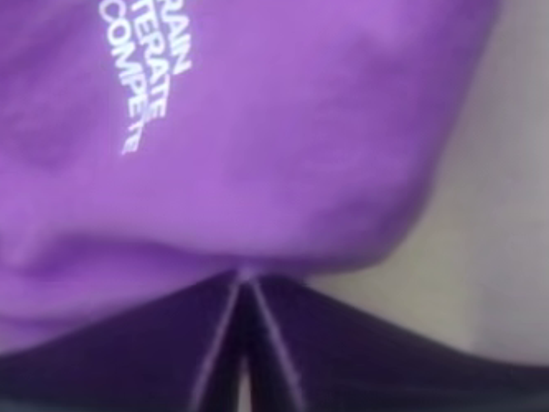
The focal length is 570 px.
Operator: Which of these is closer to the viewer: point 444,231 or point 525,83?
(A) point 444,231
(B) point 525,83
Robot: B
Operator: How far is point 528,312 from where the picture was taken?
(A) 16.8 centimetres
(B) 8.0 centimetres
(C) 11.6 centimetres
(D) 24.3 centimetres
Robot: A
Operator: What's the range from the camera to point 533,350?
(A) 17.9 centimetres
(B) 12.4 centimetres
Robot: A
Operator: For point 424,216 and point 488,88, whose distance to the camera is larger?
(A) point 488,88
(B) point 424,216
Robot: B
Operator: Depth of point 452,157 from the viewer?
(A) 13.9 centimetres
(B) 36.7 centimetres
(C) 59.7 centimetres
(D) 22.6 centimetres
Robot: A
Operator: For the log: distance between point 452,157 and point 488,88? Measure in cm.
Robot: 2.2 centimetres
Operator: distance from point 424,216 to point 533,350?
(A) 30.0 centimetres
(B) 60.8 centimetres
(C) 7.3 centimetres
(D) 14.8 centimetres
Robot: C
